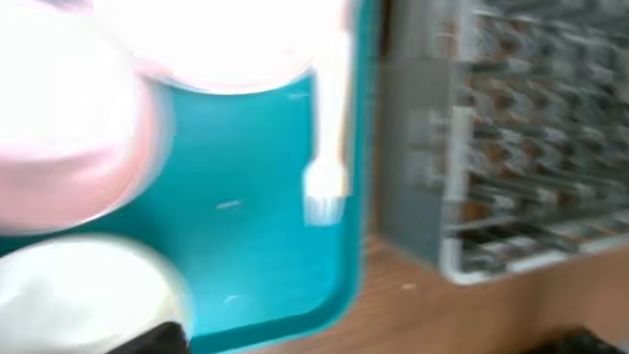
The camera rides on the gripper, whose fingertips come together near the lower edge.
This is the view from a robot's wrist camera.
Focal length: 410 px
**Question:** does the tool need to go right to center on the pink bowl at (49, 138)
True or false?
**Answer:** false

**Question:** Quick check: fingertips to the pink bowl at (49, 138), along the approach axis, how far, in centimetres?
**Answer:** 16.3 cm

